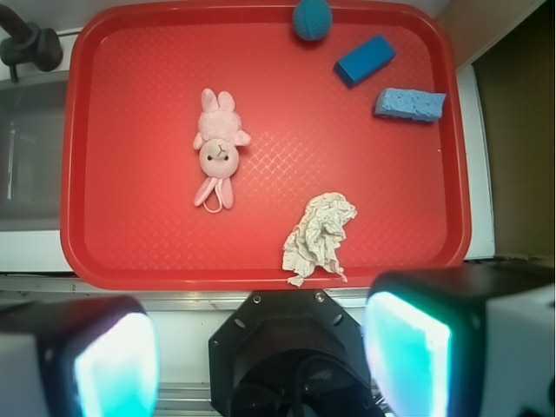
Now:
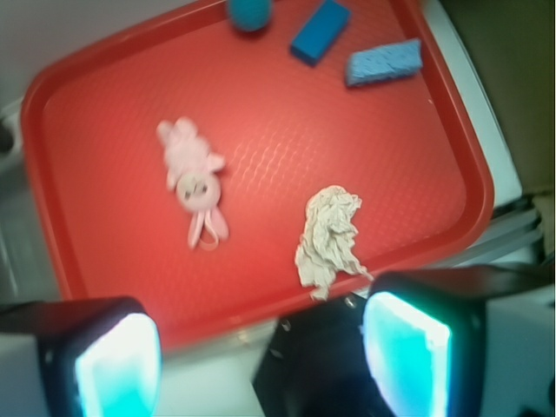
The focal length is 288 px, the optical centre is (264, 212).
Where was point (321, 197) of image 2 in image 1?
[322, 199]
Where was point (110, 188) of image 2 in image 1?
[139, 132]
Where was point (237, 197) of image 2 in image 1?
[249, 176]
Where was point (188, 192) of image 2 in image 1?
[210, 156]
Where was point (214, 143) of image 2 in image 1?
[244, 123]
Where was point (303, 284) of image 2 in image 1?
[284, 268]
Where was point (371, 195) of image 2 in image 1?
[365, 213]
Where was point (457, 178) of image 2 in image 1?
[442, 222]
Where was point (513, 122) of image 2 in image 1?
[504, 190]
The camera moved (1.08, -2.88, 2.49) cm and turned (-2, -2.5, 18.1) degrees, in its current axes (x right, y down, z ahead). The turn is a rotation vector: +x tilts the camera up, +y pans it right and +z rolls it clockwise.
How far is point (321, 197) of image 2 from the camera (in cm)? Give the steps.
In image 1: (322, 199)
Lens distortion: small
Corrected for the turn = (322, 199) rotated by (2, 2.5, -18.1) degrees = (327, 169)
Parallax in y = 169 − 197 = -28 px
Pixels from centre = 169 − 212 = -43 px
Depth = (focal length × move down − pixels from centre × move ahead) / parallax = (288 × (-2.88) − (-43) × 2.49) / (-28) = (-829.44 − (-107.07)) / (-28) = -722.37 / (-28) = 25.8 cm
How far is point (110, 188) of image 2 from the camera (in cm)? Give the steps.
In image 1: (139, 132)
Lens distortion: small
Corrected for the turn = (139, 132) rotated by (2, 2.5, -18.1) degrees = (133, 163)
Parallax in y = 163 − 188 = -25 px
Pixels from centre = 163 − 212 = -49 px
Depth = (focal length × move down − pixels from centre × move ahead) / parallax = (288 × (-2.88) − (-49) × 2.49) / (-25) = (-829.44 − (-122.01)) / (-25) = -707.43 / (-25) = 28.3 cm
